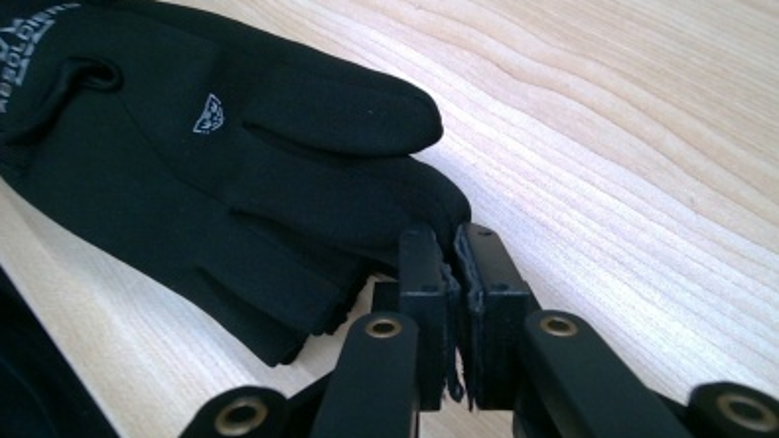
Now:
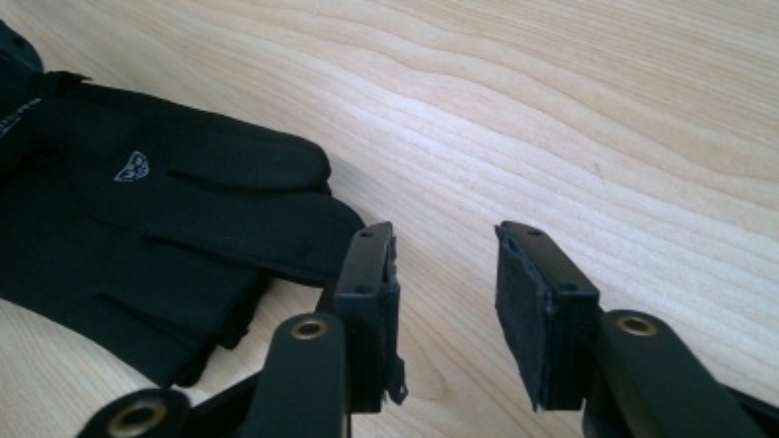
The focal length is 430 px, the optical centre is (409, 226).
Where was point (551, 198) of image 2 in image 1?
[647, 225]
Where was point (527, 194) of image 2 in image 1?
[625, 218]
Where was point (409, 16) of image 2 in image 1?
[513, 25]
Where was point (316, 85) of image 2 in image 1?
[418, 81]
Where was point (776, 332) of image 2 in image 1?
out of view
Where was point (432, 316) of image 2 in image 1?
hidden
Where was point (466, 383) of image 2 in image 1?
hidden
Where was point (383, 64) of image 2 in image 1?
[487, 69]
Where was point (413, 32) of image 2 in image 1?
[517, 42]
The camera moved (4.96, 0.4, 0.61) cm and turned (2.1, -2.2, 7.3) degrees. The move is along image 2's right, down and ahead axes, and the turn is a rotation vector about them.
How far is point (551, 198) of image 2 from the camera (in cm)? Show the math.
Same point in image 1: (647, 225)
Lens distortion: small
With the camera's turn undone = (647, 225) rotated by (-2.1, 2.2, -7.3) degrees = (668, 209)
Shift in x = 668 − 551 = 117 px
Pixels from centre = 668 − 409 = 259 px
Depth = (focal length × move right − pixels from centre × move ahead) / shift = (430 × 4.96 − 259 × 0.61) / 117 = (2132.8 − 157.99) / 117 = 1974.81 / 117 = 16.9 cm
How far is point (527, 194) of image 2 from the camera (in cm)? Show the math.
Same point in image 1: (625, 218)
Lens distortion: small
With the camera's turn undone = (625, 218) rotated by (-2.1, 2.2, -7.3) degrees = (644, 205)
Shift in x = 644 − 527 = 117 px
Pixels from centre = 644 − 409 = 235 px
Depth = (focal length × move right − pixels from centre × move ahead) / shift = (430 × 4.96 − 235 × 0.61) / 117 = (2132.8 − 143.35) / 117 = 1989.45 / 117 = 17.0 cm
